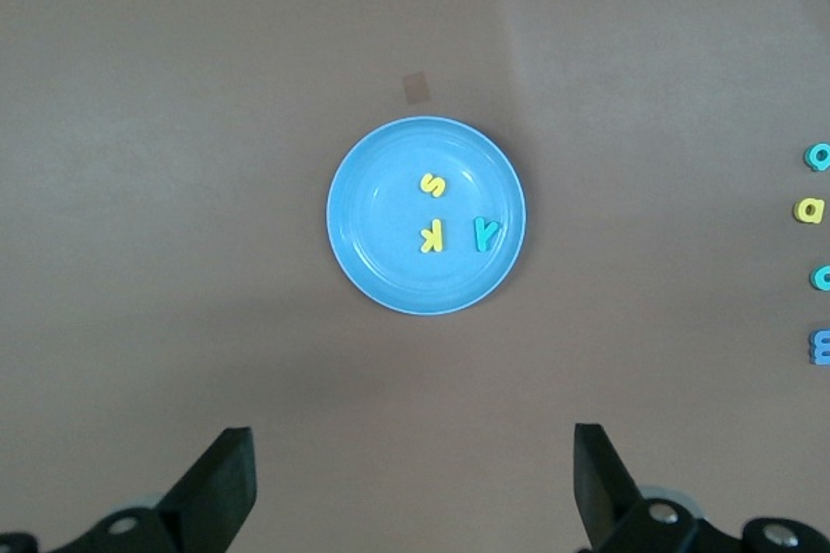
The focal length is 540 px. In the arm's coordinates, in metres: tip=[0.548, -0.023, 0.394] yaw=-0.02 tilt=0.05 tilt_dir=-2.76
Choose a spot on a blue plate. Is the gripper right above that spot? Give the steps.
Blue plate: at (426, 169)
Spot straight below the gripper: (457, 250)
Error right in the picture ≈ -0.030 m
Error up in the picture ≈ 0.083 m
Picture right, in the arm's axes = (cos(yaw), sin(yaw)) = (cos(-0.02), sin(-0.02)) = (1.000, -0.020)
Picture up, in the arm's axes = (-sin(yaw), cos(yaw)) = (0.020, 1.000)
Move = error right × picture right + error up × picture up = -0.030 × (1.000, -0.020) + 0.083 × (0.020, 1.000) = (-0.028, 0.084) m
New position = tip + move = (0.548, -0.023) + (-0.028, 0.084) = (0.520, 0.061) m
Distance to move = √((-0.028)² + 0.084²) = 0.089 m
Lined up (within 0.02 m)? 0.089 ≥ 0.02, so no
